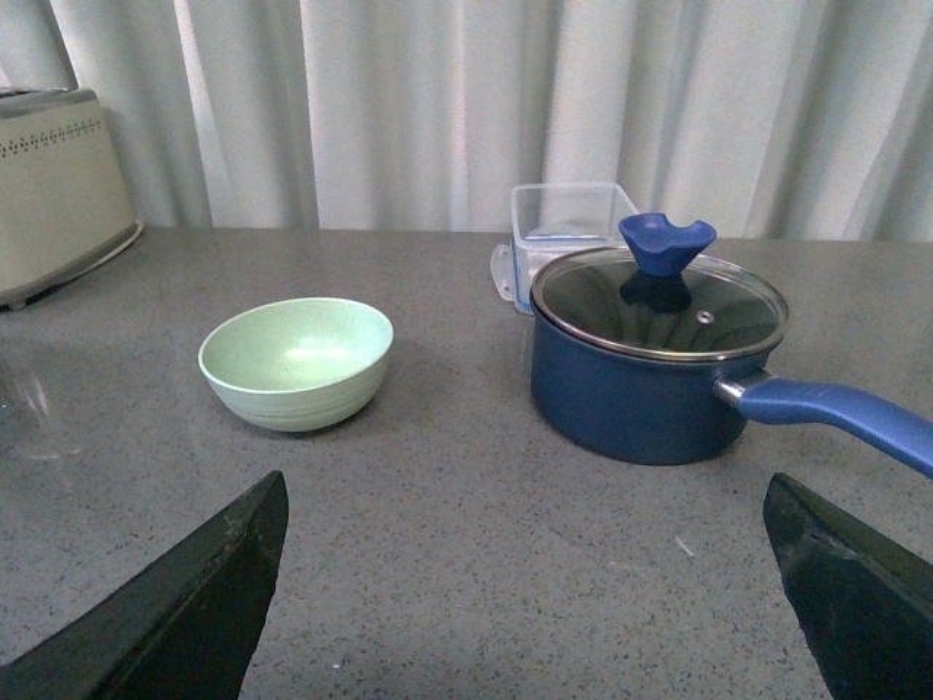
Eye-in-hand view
Fingertips to the green bowl @ (293, 365): how far?
0.394 m
